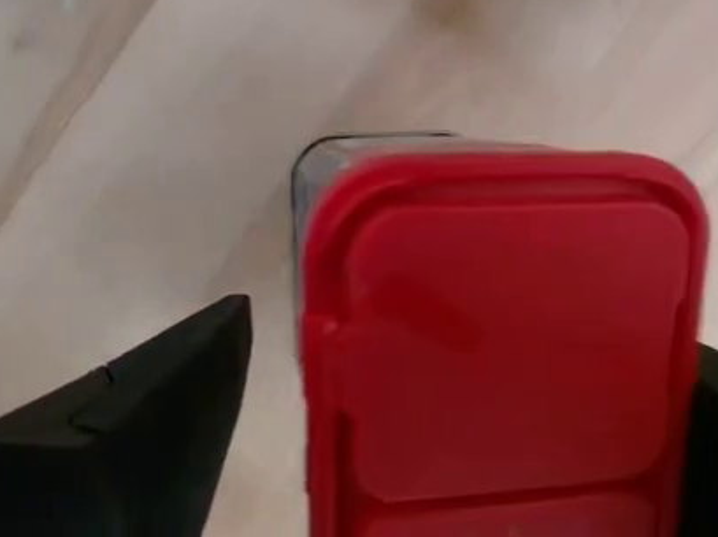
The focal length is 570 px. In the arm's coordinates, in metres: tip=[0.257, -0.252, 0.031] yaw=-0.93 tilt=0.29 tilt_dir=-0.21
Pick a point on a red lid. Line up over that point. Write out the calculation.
Red lid: pixel (497, 343)
Spot straight below the gripper: (411, 325)
Gap right in the picture ≈ -0.005 m, ignoring height (the point only appears right of the landing spot because of the viewpoint)
Gap up in the picture ≈ 0.014 m, ignoring height (the point only appears below the landing spot because of the viewpoint)
Picture right, in the arm's axes = (cos(yaw), sin(yaw)) = (cos(-0.93), sin(-0.93)) = (0.598, -0.802)
Picture up, in the arm's axes = (-sin(yaw), cos(yaw)) = (0.802, 0.598)
Move = gap right · picture right + gap up · picture up = -0.005 · (0.598, -0.802) + 0.014 · (0.802, 0.598) = (0.008, 0.012) m
New position = tip + move = (0.257, -0.252) + (0.008, 0.012) = (0.265, -0.240) m
Distance to move = √(0.008² + 0.012²) = 0.014 m
Already lined up (within 0.02 m)? 0.014 < 0.02, so yes
